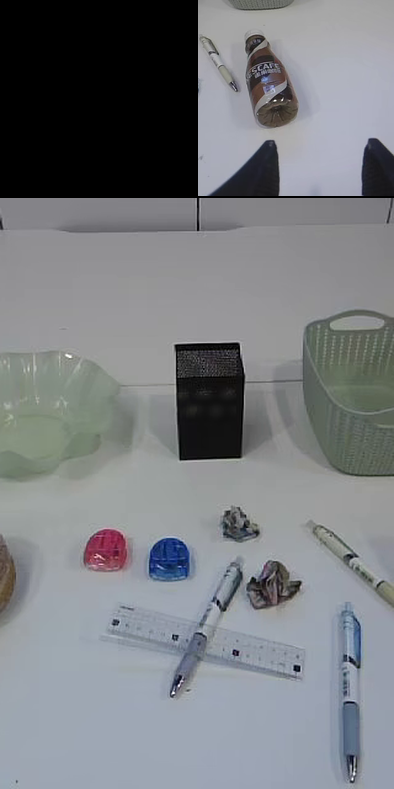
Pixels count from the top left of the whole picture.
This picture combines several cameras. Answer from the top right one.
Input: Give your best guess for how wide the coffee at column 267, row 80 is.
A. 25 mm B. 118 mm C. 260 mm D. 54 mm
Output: D
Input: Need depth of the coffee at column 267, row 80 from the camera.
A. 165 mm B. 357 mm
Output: B
